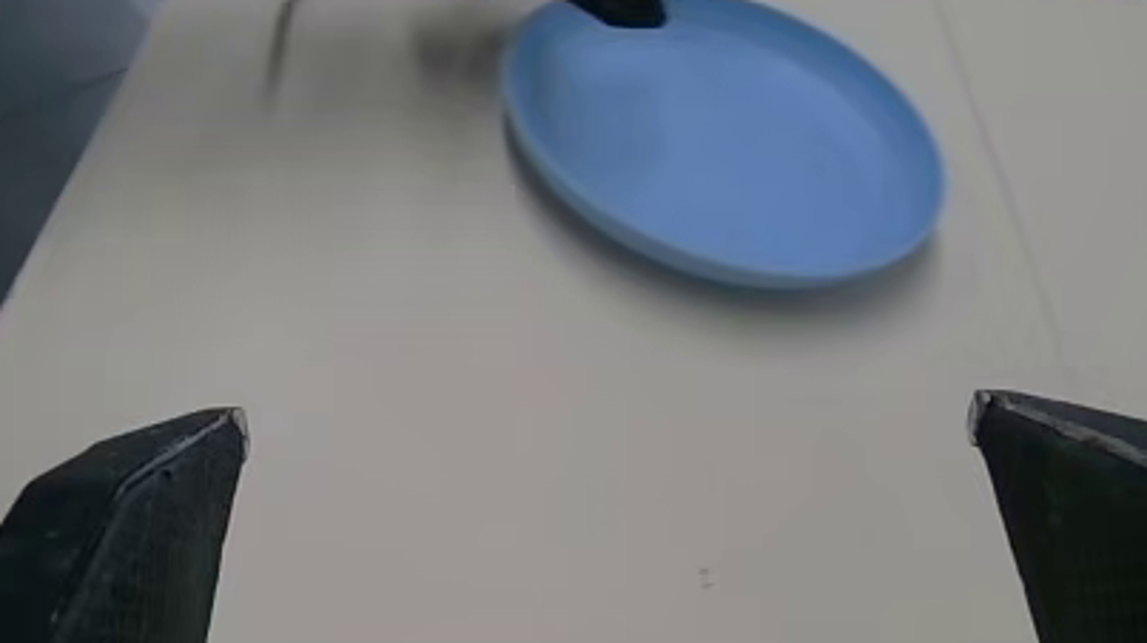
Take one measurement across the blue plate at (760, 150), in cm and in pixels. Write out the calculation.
Real size ≈ 18.1 cm
Endpoints: (506, 66), (938, 210)
Apparent size = √((938 − 506)² + (210 − 66)²) = 455 px
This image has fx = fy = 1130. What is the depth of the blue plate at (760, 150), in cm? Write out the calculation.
Distance from the camera = focal length × real size / apparent size = 1130 × 18.1 / 455 = 45.0 cm
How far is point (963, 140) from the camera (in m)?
0.515
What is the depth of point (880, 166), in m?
0.478
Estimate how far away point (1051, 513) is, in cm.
8.9
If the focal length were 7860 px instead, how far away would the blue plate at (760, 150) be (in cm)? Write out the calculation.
Distance from the camera = focal length × real size / apparent size = 7860 × 18.1 / 455 = 312.7 cm
